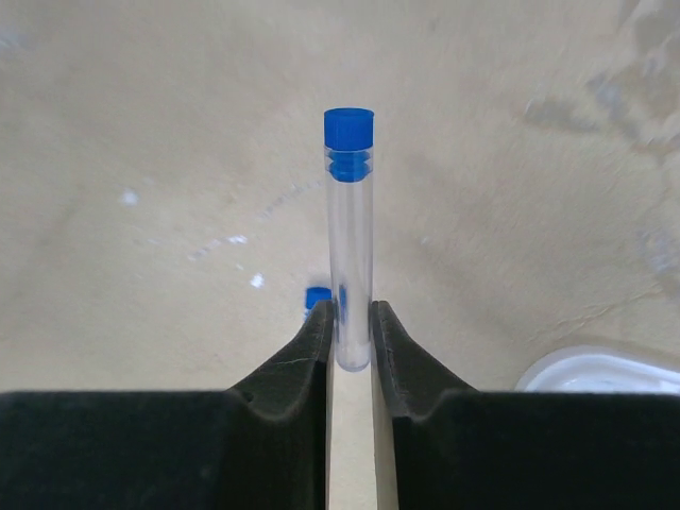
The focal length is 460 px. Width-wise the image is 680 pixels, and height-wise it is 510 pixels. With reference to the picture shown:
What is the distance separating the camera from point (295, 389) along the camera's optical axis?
0.078 metres

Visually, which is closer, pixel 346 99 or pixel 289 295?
pixel 346 99

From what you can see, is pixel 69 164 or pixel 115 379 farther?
pixel 115 379

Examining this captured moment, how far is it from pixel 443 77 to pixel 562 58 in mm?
49

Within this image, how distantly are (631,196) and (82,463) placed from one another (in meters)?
0.222

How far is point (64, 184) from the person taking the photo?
0.731ft

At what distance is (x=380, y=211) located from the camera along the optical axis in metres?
0.209

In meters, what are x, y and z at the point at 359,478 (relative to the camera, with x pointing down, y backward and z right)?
(0.118, -0.241, 0.010)

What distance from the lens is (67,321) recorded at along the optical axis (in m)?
0.239

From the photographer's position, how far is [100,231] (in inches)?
8.89

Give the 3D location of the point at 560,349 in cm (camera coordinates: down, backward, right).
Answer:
(4.5, -21.3, 10.5)

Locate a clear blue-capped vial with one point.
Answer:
(350,223)

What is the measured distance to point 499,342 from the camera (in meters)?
0.216

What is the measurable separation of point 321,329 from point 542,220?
134 millimetres

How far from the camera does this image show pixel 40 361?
0.807 ft

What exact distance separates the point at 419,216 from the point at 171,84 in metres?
0.124

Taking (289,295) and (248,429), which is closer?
(248,429)

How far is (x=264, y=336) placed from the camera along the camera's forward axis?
0.750 feet
